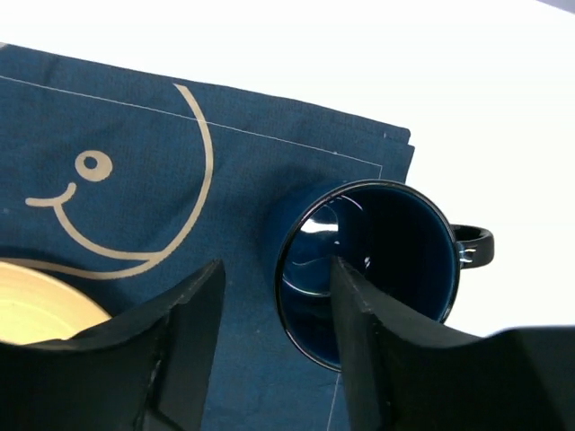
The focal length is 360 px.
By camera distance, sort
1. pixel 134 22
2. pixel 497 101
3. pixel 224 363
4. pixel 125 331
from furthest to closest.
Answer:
pixel 497 101, pixel 224 363, pixel 134 22, pixel 125 331

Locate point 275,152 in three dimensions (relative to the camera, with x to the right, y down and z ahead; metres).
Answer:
(-0.009, -0.042, 0.226)

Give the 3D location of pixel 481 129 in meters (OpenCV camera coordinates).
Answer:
(0.141, -0.065, 0.259)

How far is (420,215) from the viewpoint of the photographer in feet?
0.568

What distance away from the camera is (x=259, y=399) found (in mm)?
246

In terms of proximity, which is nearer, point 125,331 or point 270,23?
point 125,331

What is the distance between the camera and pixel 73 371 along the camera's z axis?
0.156ft

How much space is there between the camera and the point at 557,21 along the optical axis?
0.261m

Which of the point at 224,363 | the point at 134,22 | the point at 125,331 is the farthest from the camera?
the point at 224,363

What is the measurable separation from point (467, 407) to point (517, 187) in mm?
282

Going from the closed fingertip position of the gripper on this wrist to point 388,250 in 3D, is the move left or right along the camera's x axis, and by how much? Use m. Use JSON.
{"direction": "right", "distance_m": 0.063}

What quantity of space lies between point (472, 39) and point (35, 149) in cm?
29.0

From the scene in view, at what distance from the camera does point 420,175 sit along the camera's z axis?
0.829 ft

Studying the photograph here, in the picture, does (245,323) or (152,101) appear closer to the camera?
(152,101)

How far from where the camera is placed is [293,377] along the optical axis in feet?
0.819

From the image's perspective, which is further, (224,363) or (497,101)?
(497,101)

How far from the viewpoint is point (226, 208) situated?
0.736ft

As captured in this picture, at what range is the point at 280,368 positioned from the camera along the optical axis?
0.247m

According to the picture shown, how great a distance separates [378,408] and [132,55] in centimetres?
21.7

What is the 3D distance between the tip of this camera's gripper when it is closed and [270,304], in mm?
98

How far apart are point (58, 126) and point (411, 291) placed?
0.215 metres

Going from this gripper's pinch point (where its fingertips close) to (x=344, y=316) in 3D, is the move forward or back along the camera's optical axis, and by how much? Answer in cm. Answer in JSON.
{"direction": "back", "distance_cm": 3.9}

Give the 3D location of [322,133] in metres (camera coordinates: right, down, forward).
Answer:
(0.021, -0.055, 0.231)

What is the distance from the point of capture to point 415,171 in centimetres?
25.1

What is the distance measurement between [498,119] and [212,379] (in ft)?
0.904

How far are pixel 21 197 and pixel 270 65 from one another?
0.164 metres

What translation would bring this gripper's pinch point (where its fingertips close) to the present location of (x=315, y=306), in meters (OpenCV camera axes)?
(0.021, 0.035, 0.068)
